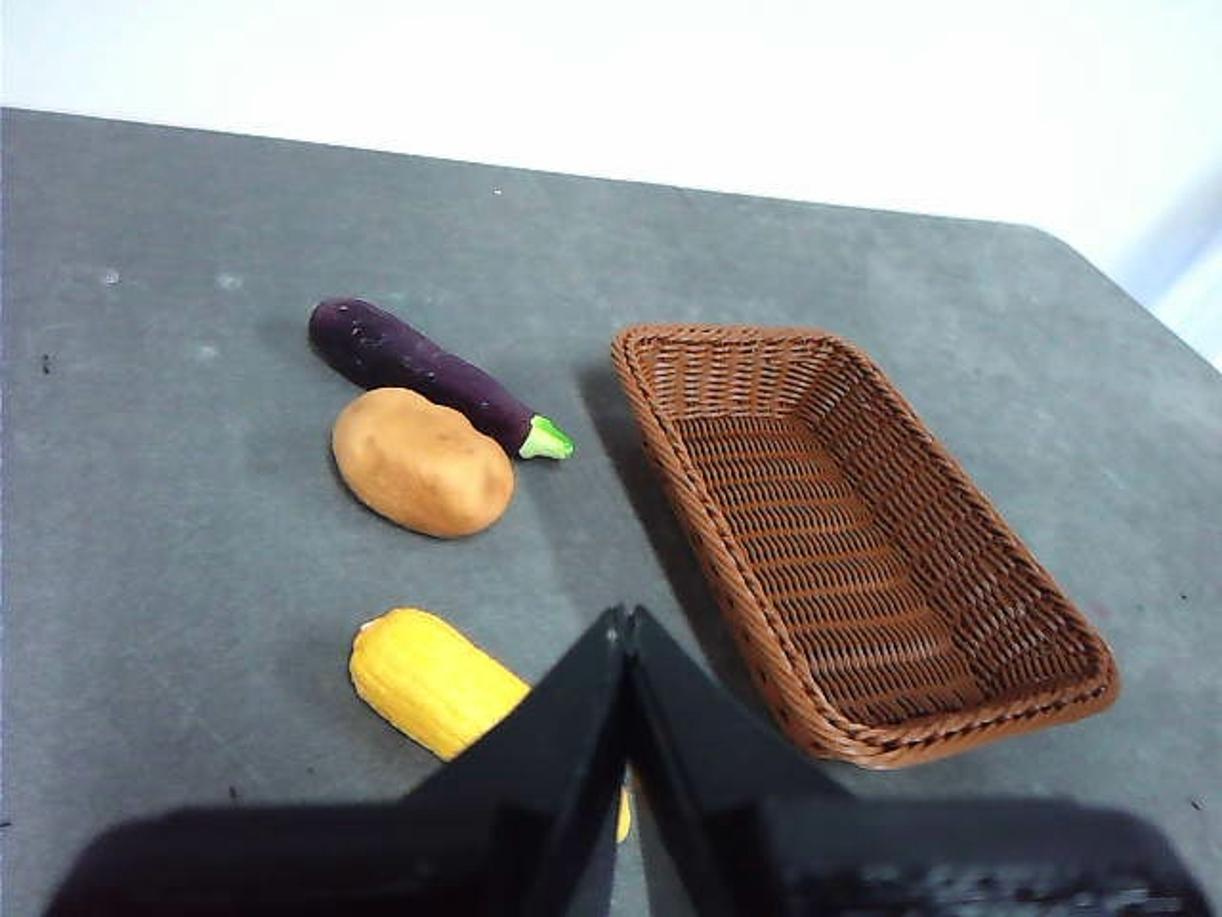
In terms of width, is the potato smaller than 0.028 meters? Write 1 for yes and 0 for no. 0
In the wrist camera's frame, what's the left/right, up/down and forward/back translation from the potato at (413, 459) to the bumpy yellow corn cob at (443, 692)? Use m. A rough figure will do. right 0.03, down 0.09, back 0.07
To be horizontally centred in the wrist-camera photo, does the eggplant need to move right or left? right
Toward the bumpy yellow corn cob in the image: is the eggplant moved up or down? down
